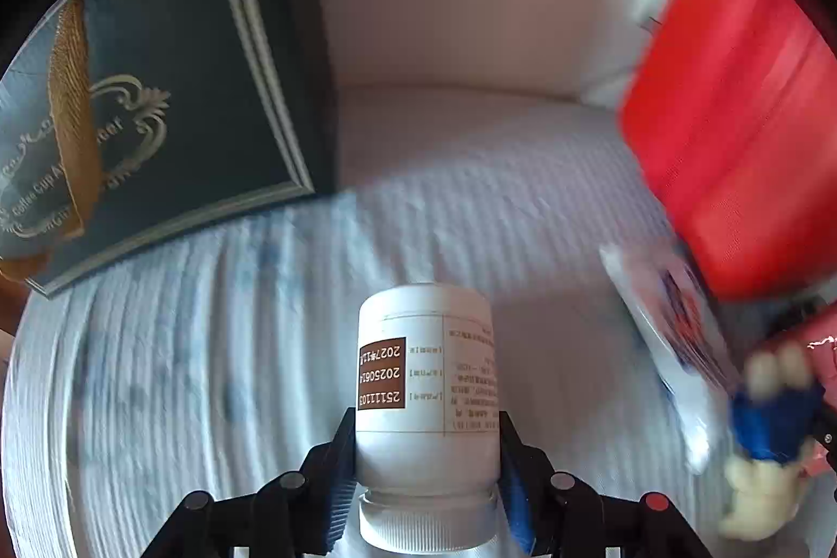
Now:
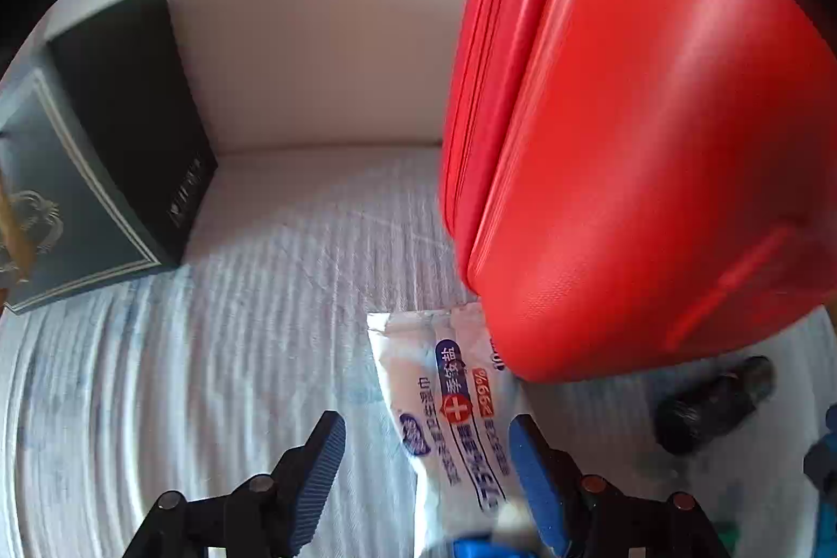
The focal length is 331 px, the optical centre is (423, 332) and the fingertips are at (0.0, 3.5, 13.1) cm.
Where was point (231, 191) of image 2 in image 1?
[369, 123]
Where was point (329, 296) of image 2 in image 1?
[549, 228]
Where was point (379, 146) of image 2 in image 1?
[518, 96]
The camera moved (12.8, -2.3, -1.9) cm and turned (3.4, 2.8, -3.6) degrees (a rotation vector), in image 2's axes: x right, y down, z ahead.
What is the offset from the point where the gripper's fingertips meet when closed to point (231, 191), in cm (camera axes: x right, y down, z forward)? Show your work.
Match in image 1: (369, 123)
Lens distortion: too large to triangulate
Depth by eye: about 23.4 cm
Right of the camera: about -16.8 cm
Down from the camera: about -12.3 cm
Offset = (right, down, depth) - fingertips = (-16.8, -12.3, 23.4) - (0.0, 3.5, 13.1) = (-16.8, -15.8, 10.3) cm
Between the fingers? no
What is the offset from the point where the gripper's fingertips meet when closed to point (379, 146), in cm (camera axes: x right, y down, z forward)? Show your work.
Match in image 1: (518, 96)
Lens distortion: too large to triangulate
Depth by eye: about 26.8 cm
Right of the camera: about -4.0 cm
Down from the camera: about -17.1 cm
Offset = (right, down, depth) - fingertips = (-4.0, -17.1, 26.8) - (0.0, 3.5, 13.1) = (-4.0, -20.6, 13.7) cm
Between the fingers? no
